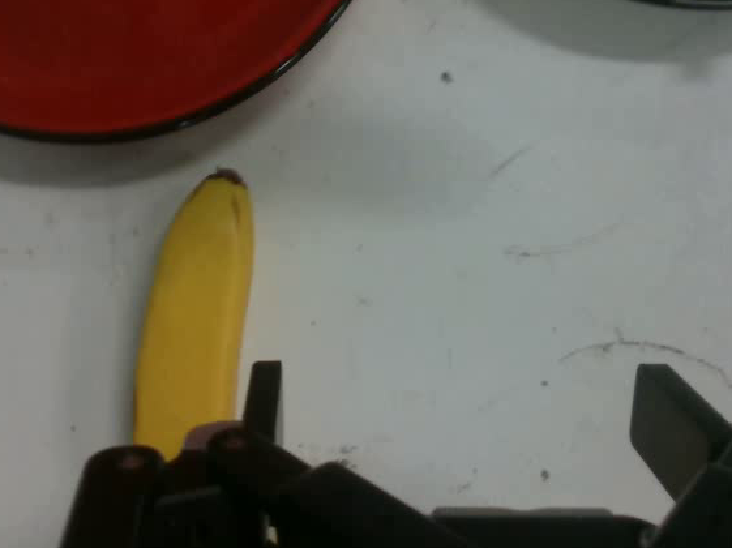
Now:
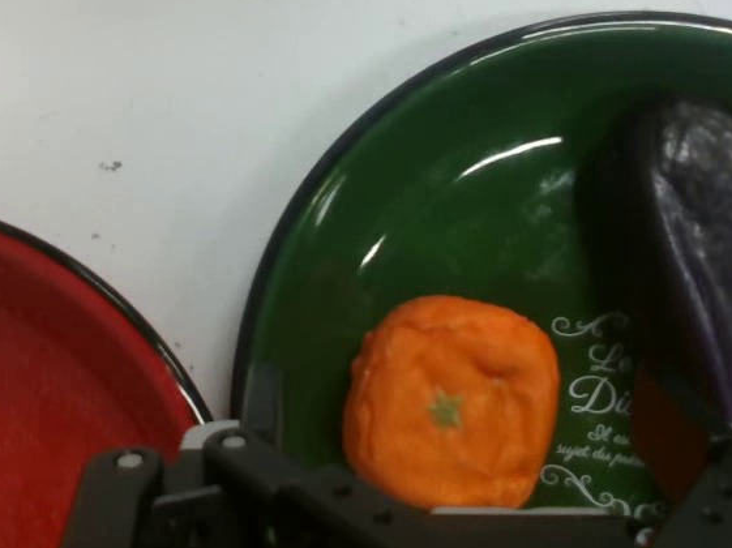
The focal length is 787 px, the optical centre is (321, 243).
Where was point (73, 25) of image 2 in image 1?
out of view
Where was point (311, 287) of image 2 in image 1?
out of view
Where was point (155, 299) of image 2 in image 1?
out of view
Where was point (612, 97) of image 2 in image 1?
out of view
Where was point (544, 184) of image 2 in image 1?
out of view
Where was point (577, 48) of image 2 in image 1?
out of view
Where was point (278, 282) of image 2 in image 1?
out of view
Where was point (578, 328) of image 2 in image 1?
out of view
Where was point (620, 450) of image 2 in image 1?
out of view
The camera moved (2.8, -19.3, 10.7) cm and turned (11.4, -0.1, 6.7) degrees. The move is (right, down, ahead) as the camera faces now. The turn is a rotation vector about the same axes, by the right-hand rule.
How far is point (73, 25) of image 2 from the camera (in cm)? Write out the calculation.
Match in image 1: out of view, so can't triangulate
Depth ≈ 27.9 cm
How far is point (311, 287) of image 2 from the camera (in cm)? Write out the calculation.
Match in image 1: out of view, so can't triangulate
Depth ≈ 23.1 cm
